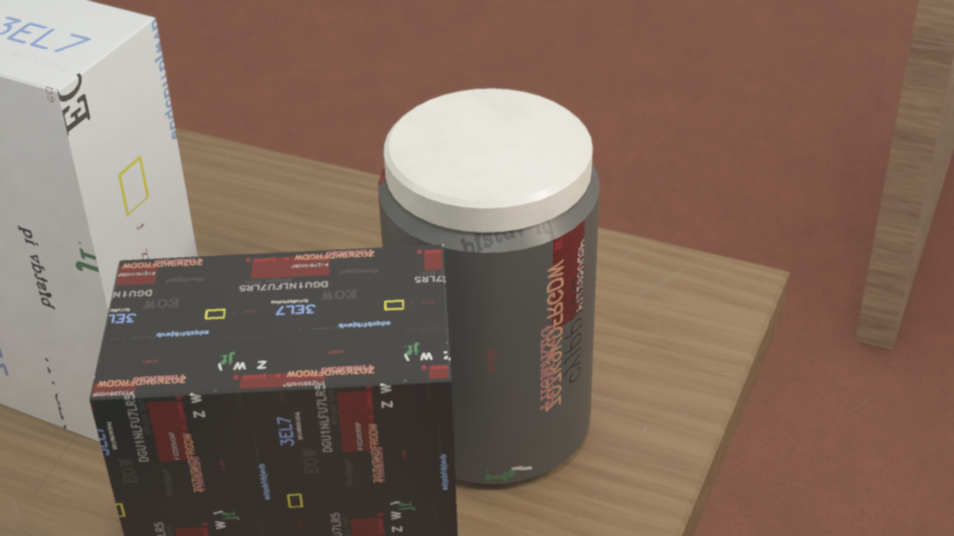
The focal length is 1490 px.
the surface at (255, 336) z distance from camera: 0.448 m
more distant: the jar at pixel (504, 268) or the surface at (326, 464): the jar at pixel (504, 268)
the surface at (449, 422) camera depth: 0.443 m
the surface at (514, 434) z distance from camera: 0.612 m
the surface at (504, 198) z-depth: 0.544 m
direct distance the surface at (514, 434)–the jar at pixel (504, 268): 0.089 m
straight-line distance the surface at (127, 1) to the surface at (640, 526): 1.832 m
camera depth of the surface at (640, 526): 0.618 m
